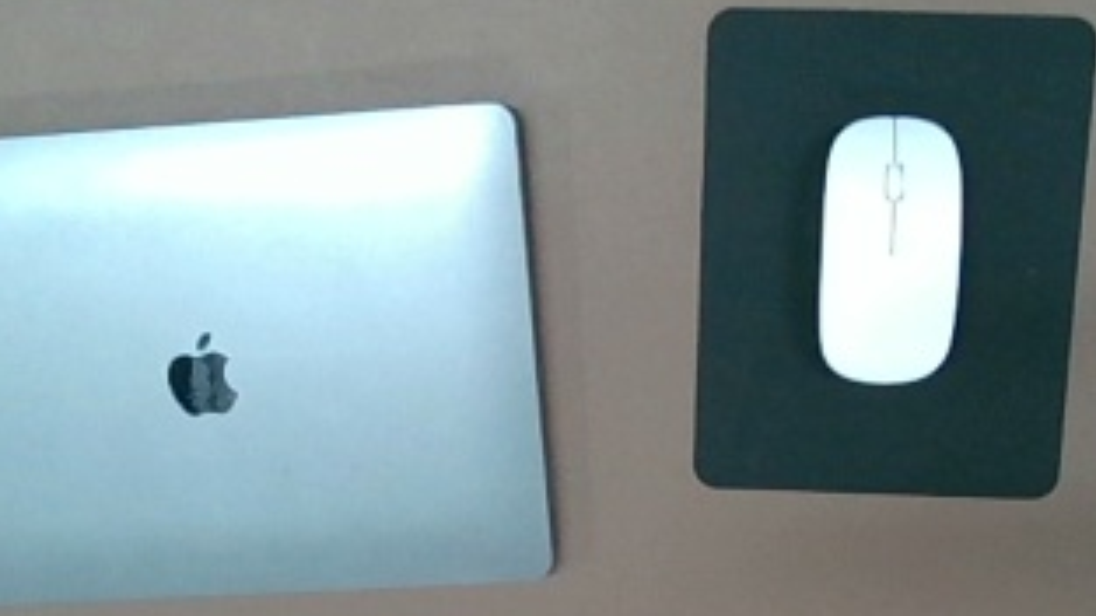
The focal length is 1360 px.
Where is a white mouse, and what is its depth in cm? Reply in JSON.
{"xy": [894, 166], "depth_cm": 56.7}
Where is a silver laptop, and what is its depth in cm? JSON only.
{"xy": [218, 358], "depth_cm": 60.7}
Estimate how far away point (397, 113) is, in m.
0.581
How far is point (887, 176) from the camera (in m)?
0.567
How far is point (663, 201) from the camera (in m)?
0.593
